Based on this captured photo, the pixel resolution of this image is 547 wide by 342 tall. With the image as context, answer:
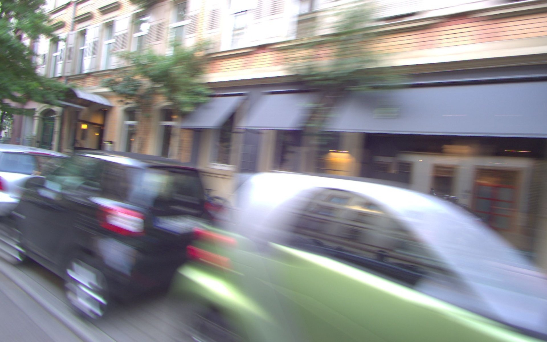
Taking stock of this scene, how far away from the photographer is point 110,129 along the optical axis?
36.9ft

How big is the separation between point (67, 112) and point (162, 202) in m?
13.7

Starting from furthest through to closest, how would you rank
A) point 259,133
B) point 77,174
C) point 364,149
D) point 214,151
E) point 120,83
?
point 120,83, point 214,151, point 259,133, point 364,149, point 77,174

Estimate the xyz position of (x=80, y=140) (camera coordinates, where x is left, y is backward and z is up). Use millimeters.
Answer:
(8662, -12507, 1625)

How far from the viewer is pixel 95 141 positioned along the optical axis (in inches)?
488

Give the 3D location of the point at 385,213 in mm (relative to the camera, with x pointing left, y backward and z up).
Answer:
(-620, -1577, -185)

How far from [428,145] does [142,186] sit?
984cm

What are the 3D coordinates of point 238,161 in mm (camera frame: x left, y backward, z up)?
(993, -7708, 460)

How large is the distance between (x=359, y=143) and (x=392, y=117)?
1.13 metres

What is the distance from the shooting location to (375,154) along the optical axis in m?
6.52

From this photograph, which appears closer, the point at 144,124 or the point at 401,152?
the point at 401,152

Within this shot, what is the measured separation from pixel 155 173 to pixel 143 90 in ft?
20.2

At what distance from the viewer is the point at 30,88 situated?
8.94 m

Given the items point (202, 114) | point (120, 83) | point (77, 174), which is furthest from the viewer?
point (120, 83)

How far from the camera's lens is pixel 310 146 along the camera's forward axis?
6.63 m

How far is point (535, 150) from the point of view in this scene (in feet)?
27.3

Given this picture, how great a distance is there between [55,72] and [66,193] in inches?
624

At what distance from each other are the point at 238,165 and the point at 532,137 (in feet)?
19.5

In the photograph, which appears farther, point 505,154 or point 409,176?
point 505,154

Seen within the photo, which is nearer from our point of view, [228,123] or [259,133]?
[259,133]

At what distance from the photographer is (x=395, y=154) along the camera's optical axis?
6.31 metres

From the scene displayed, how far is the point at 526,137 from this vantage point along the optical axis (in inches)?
151

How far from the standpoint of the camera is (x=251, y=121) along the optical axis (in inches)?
258
